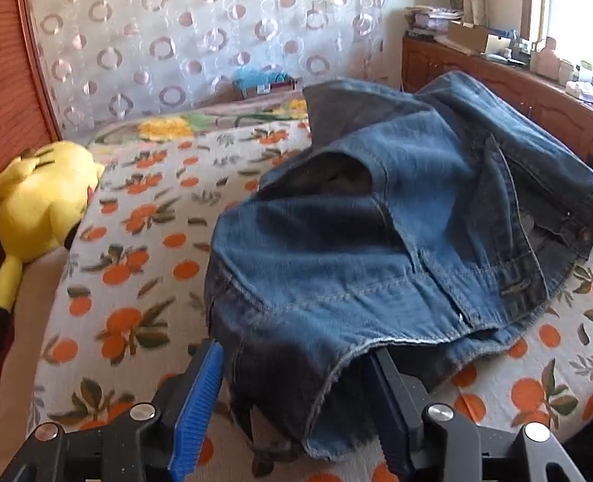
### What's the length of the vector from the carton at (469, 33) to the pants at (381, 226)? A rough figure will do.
roughly 1994 millimeters

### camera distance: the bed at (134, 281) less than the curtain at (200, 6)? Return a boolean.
True

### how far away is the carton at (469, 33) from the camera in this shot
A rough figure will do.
It's roughly 1477 millimeters from the lens.

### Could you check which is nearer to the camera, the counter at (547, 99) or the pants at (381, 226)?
The pants are in front.

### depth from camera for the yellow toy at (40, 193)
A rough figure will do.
Approximately 513 millimeters.

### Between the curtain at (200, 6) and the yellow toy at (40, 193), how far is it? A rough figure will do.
It's about 1621 millimeters.

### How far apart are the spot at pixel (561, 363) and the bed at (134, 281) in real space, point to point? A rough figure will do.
I get 314 millimeters.

